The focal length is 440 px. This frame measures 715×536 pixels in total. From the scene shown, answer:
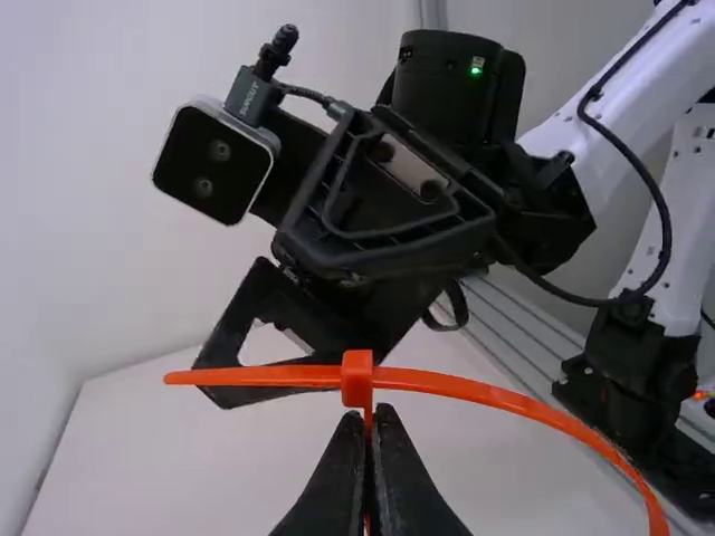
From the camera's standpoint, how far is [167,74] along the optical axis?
690 millimetres

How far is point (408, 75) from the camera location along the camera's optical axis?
23.2 centimetres

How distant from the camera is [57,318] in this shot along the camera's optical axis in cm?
78.2

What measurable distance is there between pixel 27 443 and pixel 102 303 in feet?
0.831

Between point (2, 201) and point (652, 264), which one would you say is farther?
point (2, 201)

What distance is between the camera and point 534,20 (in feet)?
2.742

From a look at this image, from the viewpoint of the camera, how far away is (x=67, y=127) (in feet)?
2.212

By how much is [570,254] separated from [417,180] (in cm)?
16.3

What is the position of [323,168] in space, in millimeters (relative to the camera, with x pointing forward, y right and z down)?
(121, -12, -29)

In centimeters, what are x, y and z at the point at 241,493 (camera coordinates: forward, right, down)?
(54.2, -15.7, 27.6)

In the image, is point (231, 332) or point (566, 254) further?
point (566, 254)

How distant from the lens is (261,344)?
0.846 m

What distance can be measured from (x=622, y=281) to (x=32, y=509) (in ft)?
2.539

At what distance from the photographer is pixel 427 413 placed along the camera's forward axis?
1.998 feet

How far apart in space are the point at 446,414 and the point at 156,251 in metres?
0.580

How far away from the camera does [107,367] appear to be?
0.851m

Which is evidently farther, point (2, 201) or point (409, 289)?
point (2, 201)
